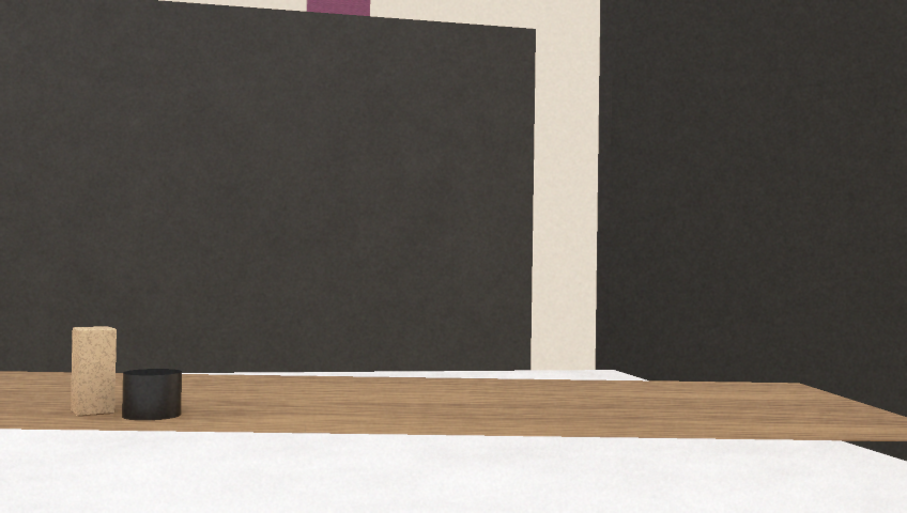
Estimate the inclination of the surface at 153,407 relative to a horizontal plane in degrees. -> ~90 degrees.
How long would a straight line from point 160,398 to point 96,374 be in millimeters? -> ~45 millimetres.
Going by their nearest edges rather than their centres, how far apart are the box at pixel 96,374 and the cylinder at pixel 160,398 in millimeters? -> ~8 millimetres.
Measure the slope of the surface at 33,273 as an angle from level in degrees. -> ~90 degrees.
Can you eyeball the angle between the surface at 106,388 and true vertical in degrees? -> ~0 degrees.
